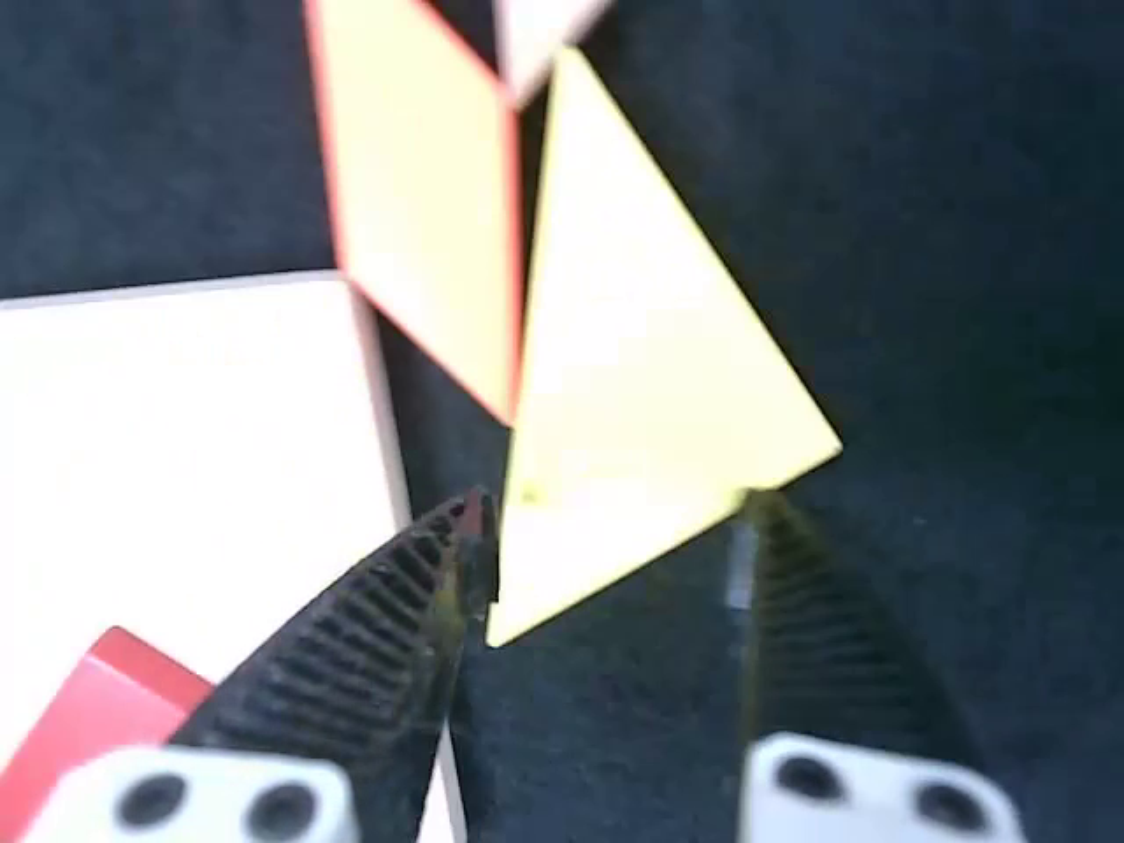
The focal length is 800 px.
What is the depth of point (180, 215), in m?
0.122
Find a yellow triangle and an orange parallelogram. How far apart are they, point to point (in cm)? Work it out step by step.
Yellow triangle: at (631, 385), depth ≈ 12.1 cm
Orange parallelogram: at (422, 194), depth ≈ 11.2 cm
Gap in the image plane ≈ 4.0 cm
Depth gap = 12.1 − 11.2 = 0.9 cm
Total distance = √(gap in the image plane² + depth gap²) = √(4.0² + 0.9²) = 4.1 cm
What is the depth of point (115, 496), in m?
0.140
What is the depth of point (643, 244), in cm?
11.3
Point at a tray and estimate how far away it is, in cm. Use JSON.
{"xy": [194, 439], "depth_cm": 13.4}
